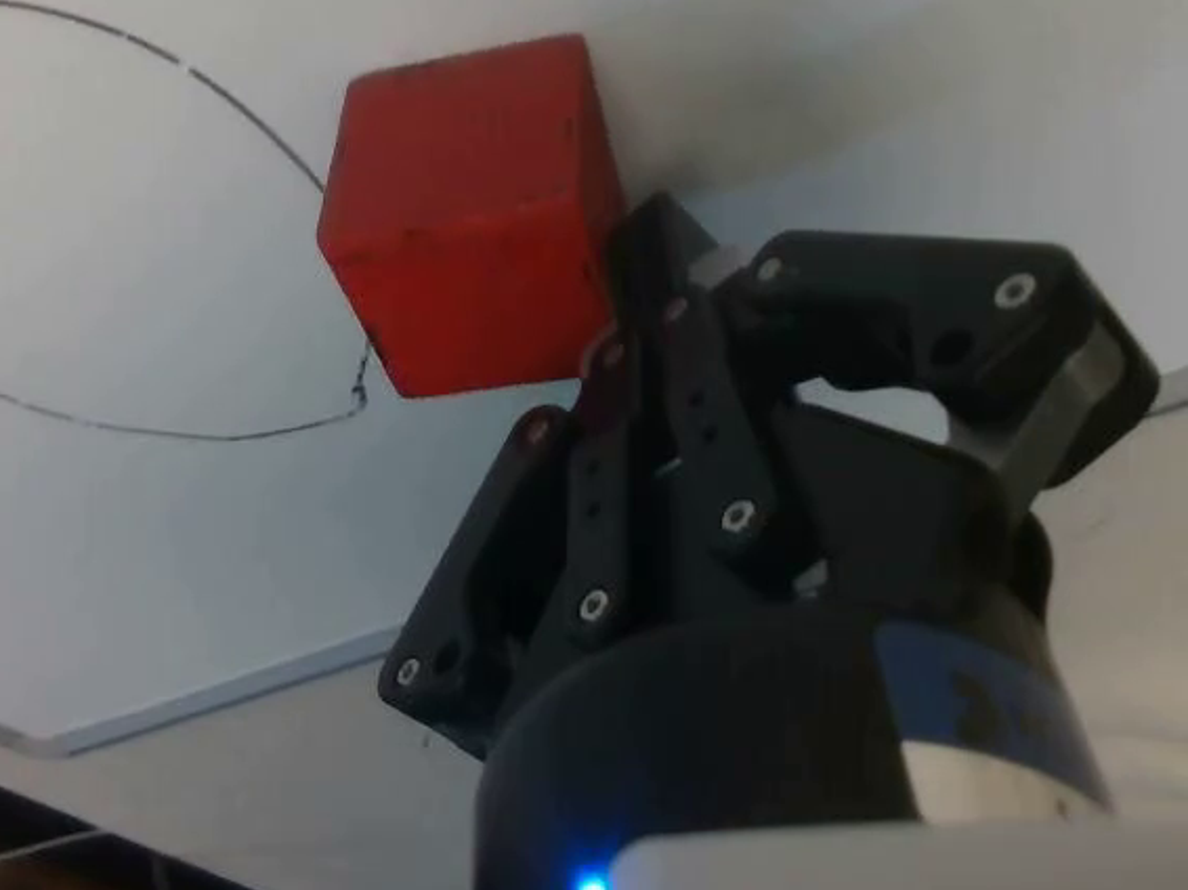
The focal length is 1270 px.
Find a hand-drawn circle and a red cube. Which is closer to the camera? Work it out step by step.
Hand-drawn circle: at (210, 85), depth: about 26.5 cm
Red cube: at (471, 210), depth: about 21.5 cm
Comparison: 21.5 < 26.5
Answer: red cube
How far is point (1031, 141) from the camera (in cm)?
27.0
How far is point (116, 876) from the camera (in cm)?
89.8
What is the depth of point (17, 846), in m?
0.844
